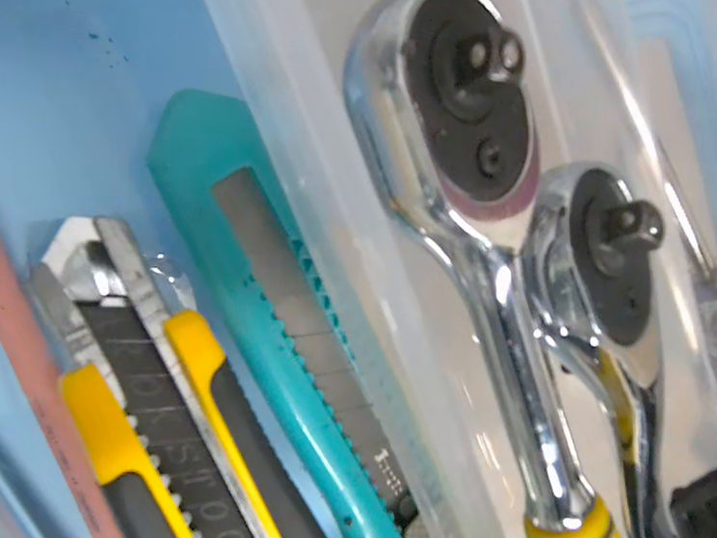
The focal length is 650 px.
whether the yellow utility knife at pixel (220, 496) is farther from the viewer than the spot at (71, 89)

No.

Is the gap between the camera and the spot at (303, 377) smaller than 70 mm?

No.

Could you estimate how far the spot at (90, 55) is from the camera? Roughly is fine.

The camera is 213 mm from the spot at (90, 55).

